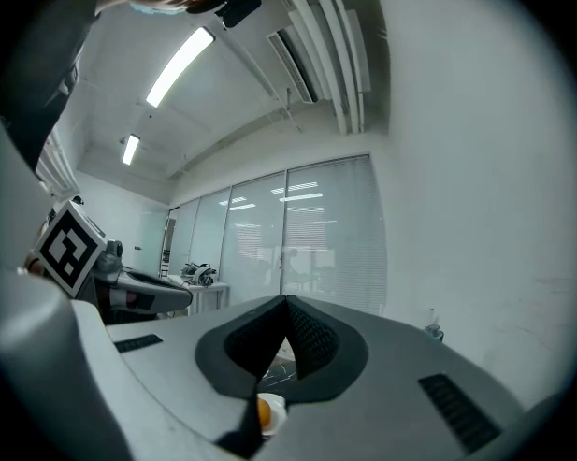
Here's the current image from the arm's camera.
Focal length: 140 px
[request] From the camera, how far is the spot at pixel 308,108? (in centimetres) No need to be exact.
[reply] It's roughly 189 cm from the lens.
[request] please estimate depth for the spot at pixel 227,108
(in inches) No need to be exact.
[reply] That's 71 in.
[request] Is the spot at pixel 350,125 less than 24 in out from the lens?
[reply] no
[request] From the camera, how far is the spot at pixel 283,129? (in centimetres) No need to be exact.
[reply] I'd say 206 cm.
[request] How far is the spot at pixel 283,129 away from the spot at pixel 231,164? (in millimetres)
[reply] Looks like 1177 mm.
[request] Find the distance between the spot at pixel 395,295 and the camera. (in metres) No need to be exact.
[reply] The depth is 1.02 m.
